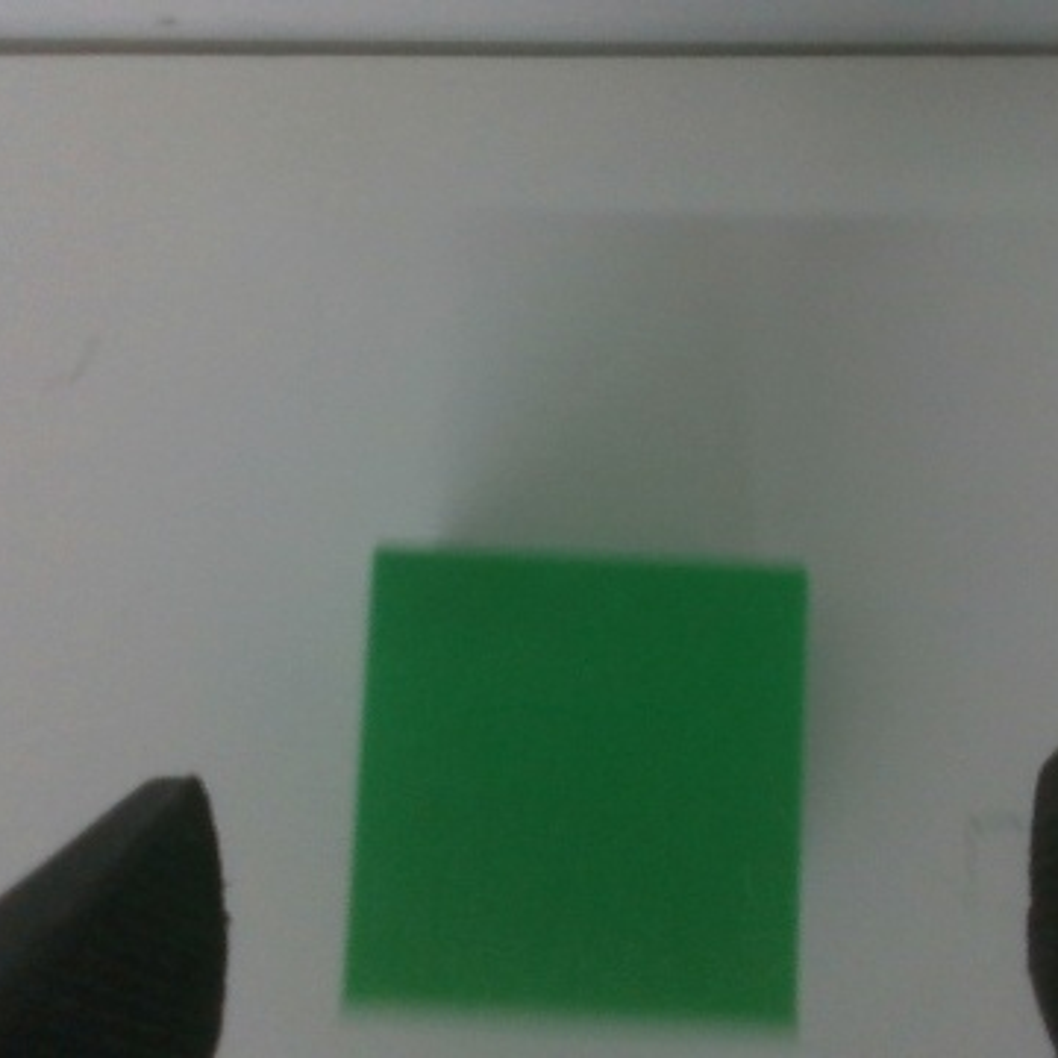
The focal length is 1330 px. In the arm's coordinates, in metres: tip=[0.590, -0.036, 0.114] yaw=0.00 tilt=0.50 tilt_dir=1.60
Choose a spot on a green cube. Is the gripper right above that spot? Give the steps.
Green cube: at (580, 780)
Going straight down, the gripper lands at: (646, 820)
Error right in the picture ≈ -0.007 m
Error up in the picture ≈ 0.005 m
Picture right, in the arm's axes = (cos(yaw), sin(yaw)) = (cos(0.00), sin(0.00)) = (1.000, 0.000)
Picture up, in the arm's axes = (-sin(yaw), cos(yaw)) = (0.000, 1.000)
Move = error right * picture right + error up * picture up = -0.007 * (1.000, 0.000) + 0.005 * (0.000, 1.000) = (-0.007, 0.005) m
Goal = tip + move = (0.590, -0.036) + (-0.007, 0.005) = (0.583, -0.031) m
Length of the move = sqrt((-0.007)^2 + 0.005^2) = 0.009 m
Lined up (within 0.02 m)? 0.009 < 0.02, so yes
